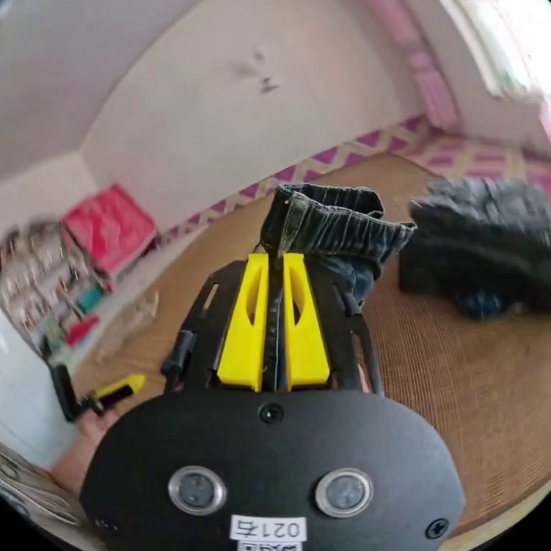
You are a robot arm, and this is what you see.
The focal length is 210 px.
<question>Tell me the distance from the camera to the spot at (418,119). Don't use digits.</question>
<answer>One hundred eighty-six centimetres.</answer>
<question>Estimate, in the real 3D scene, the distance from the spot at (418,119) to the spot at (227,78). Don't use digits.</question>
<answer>Two hundred seventy-two centimetres.</answer>
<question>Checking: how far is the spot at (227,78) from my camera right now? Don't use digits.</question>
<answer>Two hundred four centimetres.</answer>
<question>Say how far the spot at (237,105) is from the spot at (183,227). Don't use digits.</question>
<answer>Two hundred thirty-nine centimetres.</answer>
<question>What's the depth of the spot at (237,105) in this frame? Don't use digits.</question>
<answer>Two hundred twenty-eight centimetres.</answer>
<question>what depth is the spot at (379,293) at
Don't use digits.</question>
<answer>Sixty-seven centimetres.</answer>
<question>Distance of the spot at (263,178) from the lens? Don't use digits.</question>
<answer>Two hundred eighty-seven centimetres.</answer>
